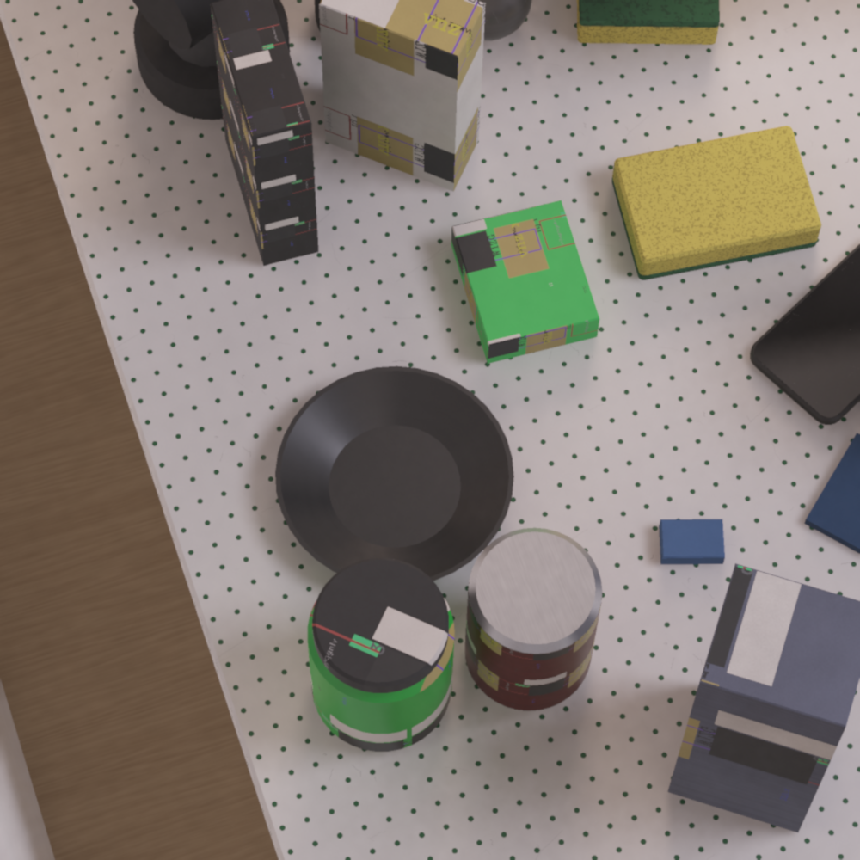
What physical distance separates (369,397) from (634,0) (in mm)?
316

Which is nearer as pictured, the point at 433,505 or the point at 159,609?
the point at 433,505

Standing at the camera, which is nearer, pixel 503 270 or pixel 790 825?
pixel 790 825

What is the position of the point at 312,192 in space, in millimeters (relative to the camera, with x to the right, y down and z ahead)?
(-70, -141, 1777)

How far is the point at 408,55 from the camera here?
1.739 meters

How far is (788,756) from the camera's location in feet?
5.227

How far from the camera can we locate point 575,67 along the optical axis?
6.249 ft

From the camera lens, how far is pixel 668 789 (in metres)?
1.712

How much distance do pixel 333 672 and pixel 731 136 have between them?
0.456 m

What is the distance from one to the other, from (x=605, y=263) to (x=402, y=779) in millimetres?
354

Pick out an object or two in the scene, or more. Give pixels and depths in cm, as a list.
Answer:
- jar (381, 654): 162.6 cm
- can (531, 618): 164.1 cm

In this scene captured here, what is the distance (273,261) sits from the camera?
1845 millimetres

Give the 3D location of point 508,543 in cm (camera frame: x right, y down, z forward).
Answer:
(4.4, 6.3, 165.8)

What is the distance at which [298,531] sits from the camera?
1.756 m

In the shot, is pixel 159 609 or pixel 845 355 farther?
pixel 159 609

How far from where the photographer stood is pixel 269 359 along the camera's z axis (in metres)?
1.822

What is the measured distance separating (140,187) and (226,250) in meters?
0.070

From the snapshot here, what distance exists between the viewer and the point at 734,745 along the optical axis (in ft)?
5.264
